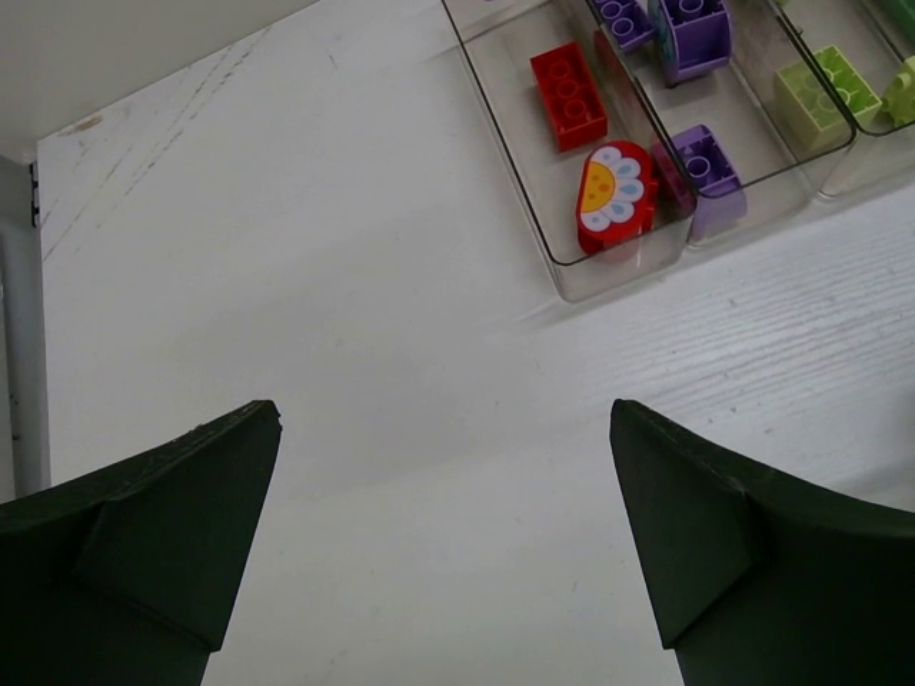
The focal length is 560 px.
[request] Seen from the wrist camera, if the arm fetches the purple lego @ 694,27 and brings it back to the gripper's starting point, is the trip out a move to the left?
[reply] no
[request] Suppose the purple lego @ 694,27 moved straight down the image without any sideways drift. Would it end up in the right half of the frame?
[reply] yes
